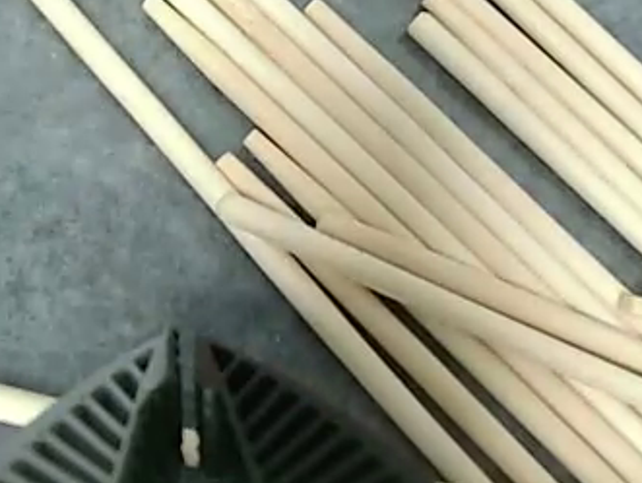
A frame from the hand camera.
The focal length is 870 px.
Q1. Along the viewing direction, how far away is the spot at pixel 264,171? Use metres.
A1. I'd estimate 0.16 m.

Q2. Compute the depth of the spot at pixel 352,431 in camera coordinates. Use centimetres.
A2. Estimated at 10 cm.

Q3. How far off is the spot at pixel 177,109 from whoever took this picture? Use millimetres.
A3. The camera is 162 mm from the spot at pixel 177,109.

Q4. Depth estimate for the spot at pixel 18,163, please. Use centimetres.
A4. Maybe 15 cm.

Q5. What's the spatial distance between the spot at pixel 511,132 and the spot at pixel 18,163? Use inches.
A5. Looks like 4 in.

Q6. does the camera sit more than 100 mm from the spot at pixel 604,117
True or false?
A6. true

